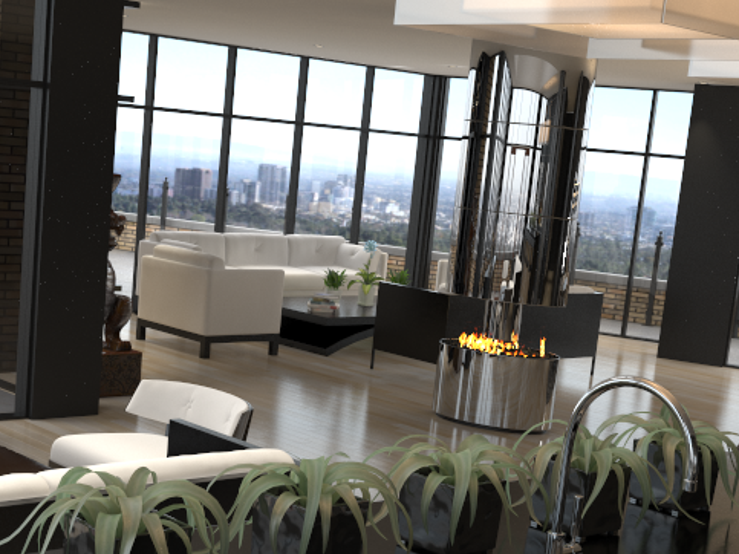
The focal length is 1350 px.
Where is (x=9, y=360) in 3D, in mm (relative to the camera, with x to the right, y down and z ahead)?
(-2205, 509, 8161)

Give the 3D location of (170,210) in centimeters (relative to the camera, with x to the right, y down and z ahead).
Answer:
(-202, -67, 1373)

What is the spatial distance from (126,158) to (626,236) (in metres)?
5.67

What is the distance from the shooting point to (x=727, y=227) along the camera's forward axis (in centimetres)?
1360

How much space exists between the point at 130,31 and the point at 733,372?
670cm

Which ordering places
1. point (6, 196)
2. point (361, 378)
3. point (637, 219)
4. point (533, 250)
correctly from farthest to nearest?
point (637, 219) → point (361, 378) → point (533, 250) → point (6, 196)

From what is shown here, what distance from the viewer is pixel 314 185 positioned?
49.3ft

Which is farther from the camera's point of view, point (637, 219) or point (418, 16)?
point (637, 219)

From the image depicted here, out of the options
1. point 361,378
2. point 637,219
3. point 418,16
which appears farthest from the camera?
point 637,219

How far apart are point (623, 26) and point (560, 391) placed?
9.06 metres

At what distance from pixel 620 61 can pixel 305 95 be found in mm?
4030

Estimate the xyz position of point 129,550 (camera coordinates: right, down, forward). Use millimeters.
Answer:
(-360, 409, 1984)

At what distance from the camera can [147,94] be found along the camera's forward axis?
13.4 meters

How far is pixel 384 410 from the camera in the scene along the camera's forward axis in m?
9.65

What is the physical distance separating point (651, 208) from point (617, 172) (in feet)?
1.83

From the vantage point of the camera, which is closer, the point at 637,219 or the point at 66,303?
the point at 66,303

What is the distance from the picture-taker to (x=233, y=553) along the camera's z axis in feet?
8.12

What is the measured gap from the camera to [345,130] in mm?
15248

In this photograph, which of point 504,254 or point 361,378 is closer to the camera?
point 504,254

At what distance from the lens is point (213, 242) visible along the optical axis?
13693mm

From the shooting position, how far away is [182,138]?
13723 mm

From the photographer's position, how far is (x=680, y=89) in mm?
14976

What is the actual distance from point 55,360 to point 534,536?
593cm
